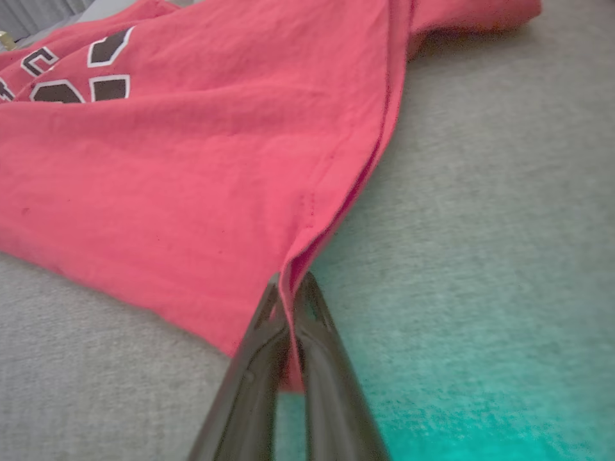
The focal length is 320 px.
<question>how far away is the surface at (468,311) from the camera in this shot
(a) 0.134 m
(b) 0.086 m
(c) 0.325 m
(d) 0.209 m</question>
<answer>b</answer>
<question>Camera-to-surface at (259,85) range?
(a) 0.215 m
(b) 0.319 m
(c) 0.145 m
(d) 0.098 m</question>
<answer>c</answer>
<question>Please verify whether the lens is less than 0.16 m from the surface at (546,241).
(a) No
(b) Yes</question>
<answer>b</answer>
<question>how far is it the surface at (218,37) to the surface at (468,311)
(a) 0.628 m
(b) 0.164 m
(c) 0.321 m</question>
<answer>b</answer>
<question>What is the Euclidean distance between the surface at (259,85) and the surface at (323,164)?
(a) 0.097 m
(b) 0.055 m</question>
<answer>b</answer>
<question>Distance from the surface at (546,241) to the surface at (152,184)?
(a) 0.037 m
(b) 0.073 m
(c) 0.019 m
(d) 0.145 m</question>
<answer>d</answer>
